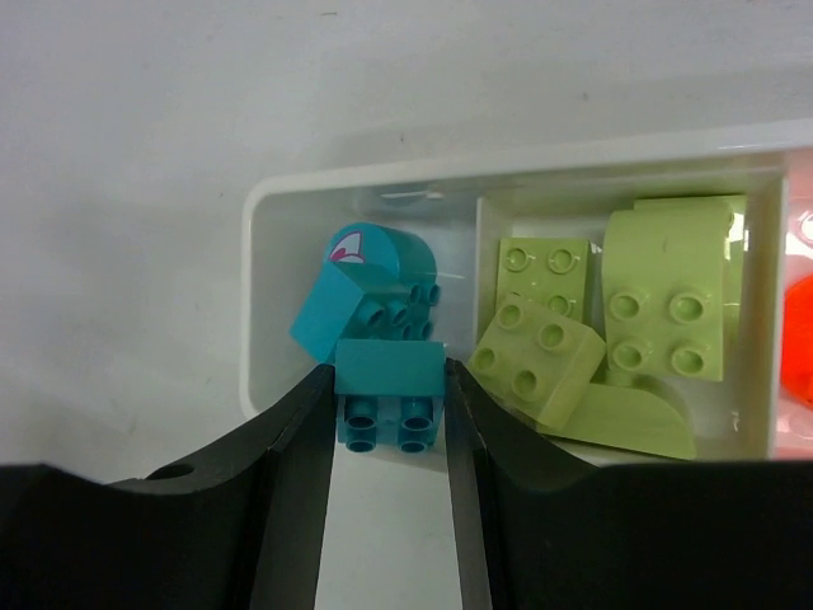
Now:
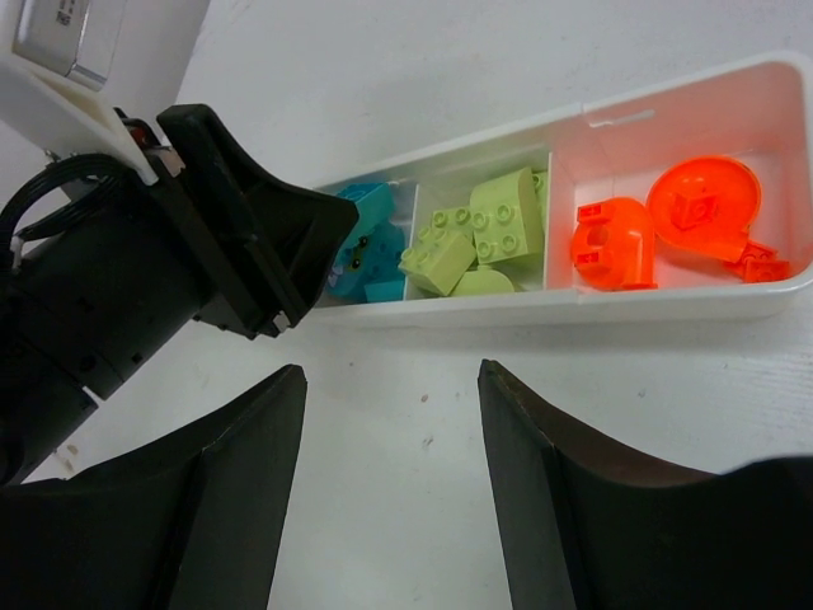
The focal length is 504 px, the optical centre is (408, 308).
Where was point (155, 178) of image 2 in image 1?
out of view
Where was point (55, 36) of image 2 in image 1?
out of view
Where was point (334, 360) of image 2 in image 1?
hidden
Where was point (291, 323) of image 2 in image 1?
moved
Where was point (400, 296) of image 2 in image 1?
hidden
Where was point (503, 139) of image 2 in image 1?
[703, 161]
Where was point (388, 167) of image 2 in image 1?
[430, 175]
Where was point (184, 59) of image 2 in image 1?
out of view
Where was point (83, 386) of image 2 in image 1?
moved
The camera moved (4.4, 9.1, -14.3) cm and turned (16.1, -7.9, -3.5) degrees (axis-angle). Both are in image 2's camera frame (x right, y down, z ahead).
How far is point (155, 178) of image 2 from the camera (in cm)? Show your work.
Match in image 1: out of view, so can't triangulate
Estimated depth ≈ 16.8 cm
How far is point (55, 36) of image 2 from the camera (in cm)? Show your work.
Match in image 1: out of view, so can't triangulate
Estimated depth ≈ 14.0 cm
